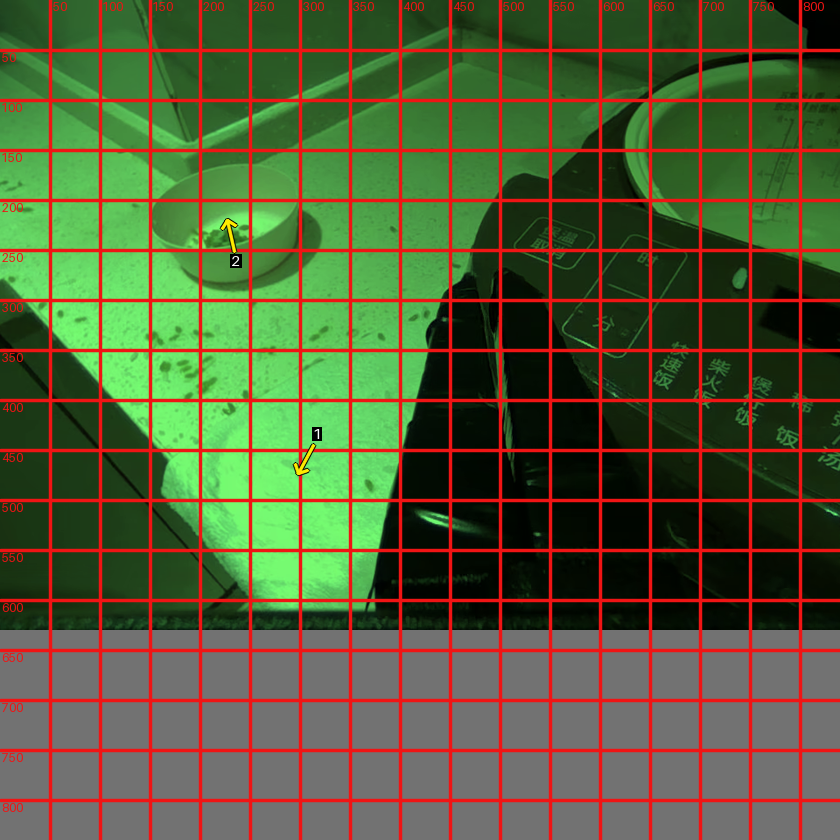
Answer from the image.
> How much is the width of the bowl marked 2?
11.9 cm
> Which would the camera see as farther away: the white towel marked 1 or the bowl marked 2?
The bowl
